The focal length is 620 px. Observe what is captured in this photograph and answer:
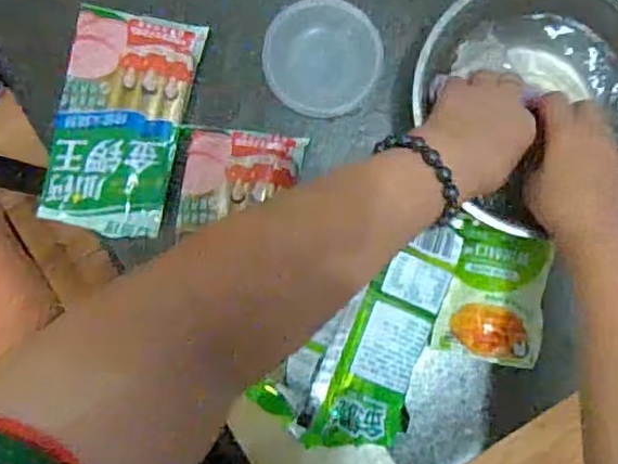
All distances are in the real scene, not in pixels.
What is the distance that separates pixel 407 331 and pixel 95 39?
34.4cm

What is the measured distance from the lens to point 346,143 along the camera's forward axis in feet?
1.770

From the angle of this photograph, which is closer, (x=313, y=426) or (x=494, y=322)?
(x=313, y=426)

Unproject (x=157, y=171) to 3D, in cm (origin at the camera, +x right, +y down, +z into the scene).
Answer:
(-12.2, -4.9, 52.0)

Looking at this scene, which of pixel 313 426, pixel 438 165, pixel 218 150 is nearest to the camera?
pixel 438 165

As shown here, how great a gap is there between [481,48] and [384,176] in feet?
0.676

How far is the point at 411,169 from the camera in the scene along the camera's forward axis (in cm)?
38.1

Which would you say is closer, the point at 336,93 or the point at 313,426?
the point at 313,426

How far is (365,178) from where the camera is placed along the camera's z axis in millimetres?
370

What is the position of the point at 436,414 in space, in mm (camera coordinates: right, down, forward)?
(109, 155, 524)

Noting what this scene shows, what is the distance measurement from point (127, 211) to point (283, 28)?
195 mm

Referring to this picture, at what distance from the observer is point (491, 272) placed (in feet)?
1.692

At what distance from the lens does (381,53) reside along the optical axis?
52.2 centimetres

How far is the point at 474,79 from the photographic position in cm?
49.1

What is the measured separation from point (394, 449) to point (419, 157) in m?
0.271

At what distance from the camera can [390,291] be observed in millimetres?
486

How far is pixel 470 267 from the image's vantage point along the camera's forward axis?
52.2cm

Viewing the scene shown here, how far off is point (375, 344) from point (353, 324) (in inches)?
0.89

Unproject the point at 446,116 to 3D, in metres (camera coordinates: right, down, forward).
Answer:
(0.109, -0.092, 0.486)

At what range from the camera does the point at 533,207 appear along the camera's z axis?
0.446 meters

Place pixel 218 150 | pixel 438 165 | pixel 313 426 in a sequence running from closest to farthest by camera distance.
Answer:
pixel 438 165 → pixel 313 426 → pixel 218 150

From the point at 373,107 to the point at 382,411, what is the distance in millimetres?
252
